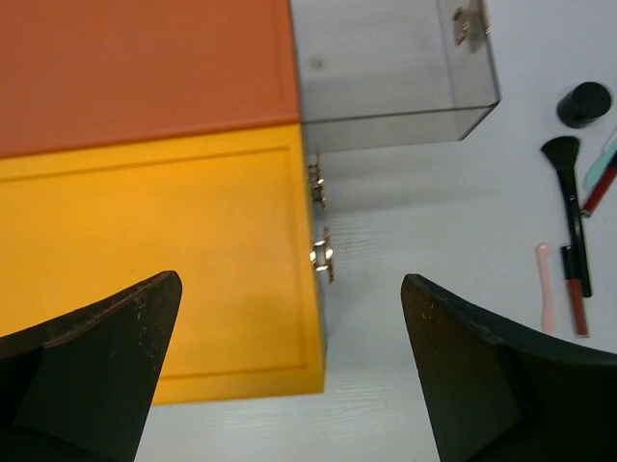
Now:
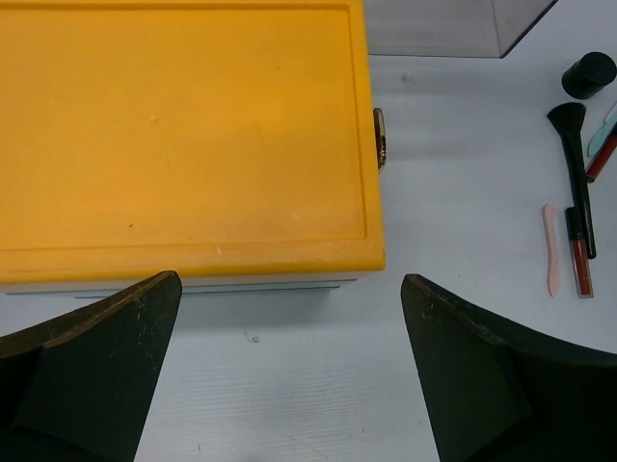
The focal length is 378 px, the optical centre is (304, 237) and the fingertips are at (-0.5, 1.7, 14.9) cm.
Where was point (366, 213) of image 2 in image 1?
[306, 338]
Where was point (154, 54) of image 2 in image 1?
[128, 209]
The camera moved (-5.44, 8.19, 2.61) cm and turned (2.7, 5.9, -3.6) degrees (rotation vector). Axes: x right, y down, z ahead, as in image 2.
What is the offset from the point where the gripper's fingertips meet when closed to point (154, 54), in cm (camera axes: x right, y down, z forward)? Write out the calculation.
In image 1: (128, 209)
Lens distortion: small
Without the rotation = (128, 209) rotated by (-2.7, -5.9, 3.6) degrees = (80, 213)
Disparity in y = 213 - 54 = 159 px
Pixels from centre = 213 - 237 = -24 px
Depth = (focal length * move down - pixels from centre * move ahead) / disparity = (378 * 8.19 - (-24) * 2.61) / 159 = (3095.82 - (-62.64)) / 159 = 3158.46 / 159 = 19.9 cm
Right of the camera ≈ -8.0 cm
Down from the camera ≈ -9.8 cm
From the fingertips = (right, down, depth) - fingertips = (-8.0, -9.8, 19.9) - (-0.5, 1.7, 14.9) = (-7.5, -11.5, 5.0) cm
Would closing now pinch that exact spot? no
